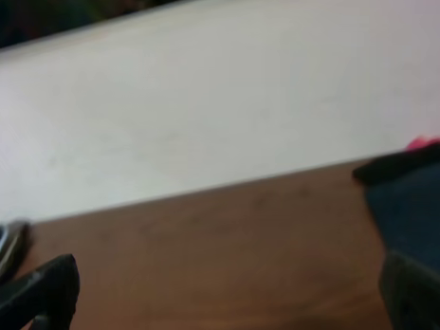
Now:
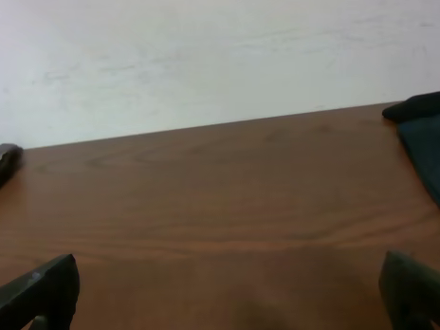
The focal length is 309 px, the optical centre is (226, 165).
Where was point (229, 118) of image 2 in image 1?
[220, 183]
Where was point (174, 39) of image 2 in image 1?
[167, 124]
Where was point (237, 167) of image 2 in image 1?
[233, 237]
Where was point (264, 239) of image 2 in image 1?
[262, 312]
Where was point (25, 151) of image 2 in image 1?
[35, 225]
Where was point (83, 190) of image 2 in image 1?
[98, 268]
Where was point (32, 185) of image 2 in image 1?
hidden
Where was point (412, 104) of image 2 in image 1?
[373, 168]
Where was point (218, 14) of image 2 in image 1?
[204, 103]
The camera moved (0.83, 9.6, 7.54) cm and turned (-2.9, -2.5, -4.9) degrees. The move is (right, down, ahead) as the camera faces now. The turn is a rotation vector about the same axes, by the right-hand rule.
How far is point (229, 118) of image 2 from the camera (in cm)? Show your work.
Match in image 1: (220, 183)
Lens distortion: small
With the camera's turn undone = (220, 183) rotated by (2.9, 2.5, 4.9) degrees = (233, 167)
Disparity in y = 167 − 118 = 49 px
Pixels from centre = 167 − 165 = 2 px
Depth = (focal length × move down − pixels from centre × move ahead) ÷ disparity = (309 × 9.6 − 2 × 7.54) ÷ 49 = (2966.4 − 15.08) ÷ 49 = 2951.32 ÷ 49 = 60.2 cm
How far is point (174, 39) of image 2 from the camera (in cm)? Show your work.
Match in image 1: (167, 124)
Lens distortion: small
With the camera's turn undone = (167, 124) rotated by (2.9, 2.5, 4.9) degrees = (185, 104)
Disparity in y = 104 − 39 = 65 px
Pixels from centre = 104 − 165 = -61 px
Depth = (focal length × move down − pixels from centre × move ahead) ÷ disparity = (309 × 9.6 − (-61) × 7.54) ÷ 65 = (2966.4 − (-459.94)) ÷ 65 = 3426.34 ÷ 65 = 52.7 cm
